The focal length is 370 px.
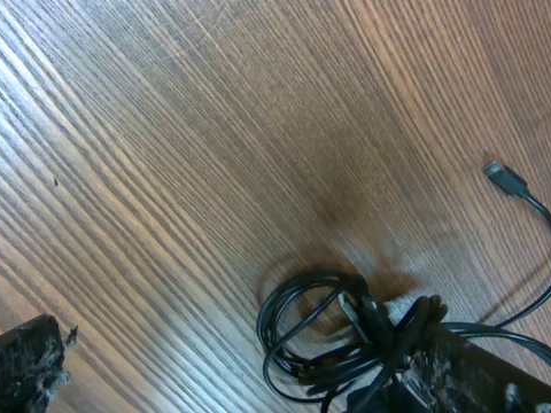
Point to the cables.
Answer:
(318,334)

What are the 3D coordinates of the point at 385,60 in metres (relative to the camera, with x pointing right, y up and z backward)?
(0.053, 0.071, -0.185)

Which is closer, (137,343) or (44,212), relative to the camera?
(44,212)

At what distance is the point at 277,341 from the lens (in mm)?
235

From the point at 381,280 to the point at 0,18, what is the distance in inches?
9.40

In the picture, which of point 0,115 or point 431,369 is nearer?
point 431,369

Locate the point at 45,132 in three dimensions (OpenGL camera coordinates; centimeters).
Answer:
(-11.2, 3.6, -17.2)

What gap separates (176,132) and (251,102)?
4.0cm

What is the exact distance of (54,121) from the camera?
0.560 ft

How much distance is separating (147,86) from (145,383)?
188 mm

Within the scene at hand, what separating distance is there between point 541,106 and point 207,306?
214mm

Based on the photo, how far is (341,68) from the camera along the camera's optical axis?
18.3 cm

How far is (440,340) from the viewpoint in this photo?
9.0cm

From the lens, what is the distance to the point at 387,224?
0.219 m

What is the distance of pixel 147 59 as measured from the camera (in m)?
0.168

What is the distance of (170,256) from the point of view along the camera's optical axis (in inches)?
8.12

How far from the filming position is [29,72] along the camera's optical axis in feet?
0.529

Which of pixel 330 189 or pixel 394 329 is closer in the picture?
pixel 330 189

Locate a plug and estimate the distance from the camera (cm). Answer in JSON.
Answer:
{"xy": [506, 177], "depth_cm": 21.7}
